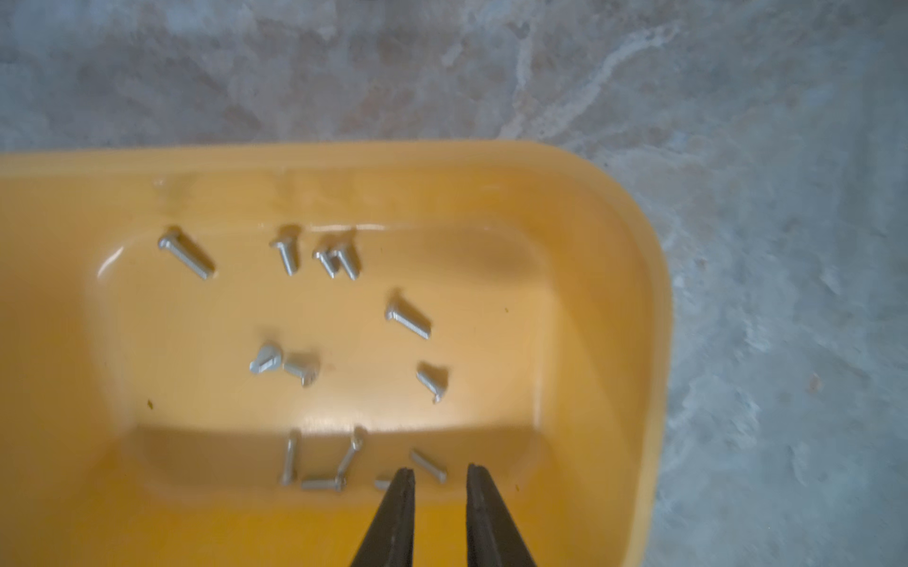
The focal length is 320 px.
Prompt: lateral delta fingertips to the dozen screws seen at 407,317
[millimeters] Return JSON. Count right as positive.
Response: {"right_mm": -18}

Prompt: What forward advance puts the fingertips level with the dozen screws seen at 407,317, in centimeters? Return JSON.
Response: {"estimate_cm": 7.5}

